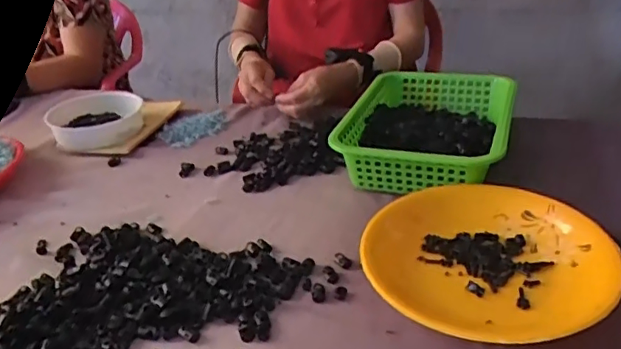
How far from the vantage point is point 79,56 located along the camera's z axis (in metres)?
1.240

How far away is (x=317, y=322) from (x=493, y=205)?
257mm

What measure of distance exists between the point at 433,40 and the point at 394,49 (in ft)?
1.775

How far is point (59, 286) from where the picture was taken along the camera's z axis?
1.896 feet

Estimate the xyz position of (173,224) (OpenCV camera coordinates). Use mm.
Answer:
(-175, 65, 689)

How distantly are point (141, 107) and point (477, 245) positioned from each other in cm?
66.7

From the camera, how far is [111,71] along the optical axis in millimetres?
1404

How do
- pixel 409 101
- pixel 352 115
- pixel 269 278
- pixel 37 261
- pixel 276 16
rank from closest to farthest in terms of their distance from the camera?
pixel 269 278 < pixel 37 261 < pixel 352 115 < pixel 409 101 < pixel 276 16

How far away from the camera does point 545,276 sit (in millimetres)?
547

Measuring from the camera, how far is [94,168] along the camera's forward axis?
0.866 meters

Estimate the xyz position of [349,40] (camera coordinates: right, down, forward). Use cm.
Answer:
(8.1, -27.6, 111.1)

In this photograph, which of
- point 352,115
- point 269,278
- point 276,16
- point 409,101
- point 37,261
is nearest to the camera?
point 269,278

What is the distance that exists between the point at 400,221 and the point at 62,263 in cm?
39.6

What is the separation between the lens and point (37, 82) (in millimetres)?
1174

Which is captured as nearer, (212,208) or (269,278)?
(269,278)

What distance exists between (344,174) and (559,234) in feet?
0.922

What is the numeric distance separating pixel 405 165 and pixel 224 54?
0.687 metres

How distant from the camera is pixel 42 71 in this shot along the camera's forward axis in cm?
118.8

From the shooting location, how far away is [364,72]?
0.993 m

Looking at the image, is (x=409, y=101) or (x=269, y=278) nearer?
(x=269, y=278)

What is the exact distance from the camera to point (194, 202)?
74.5 cm

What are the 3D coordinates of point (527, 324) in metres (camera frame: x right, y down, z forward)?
(0.189, 0.131, 0.469)

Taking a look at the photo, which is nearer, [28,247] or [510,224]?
[510,224]
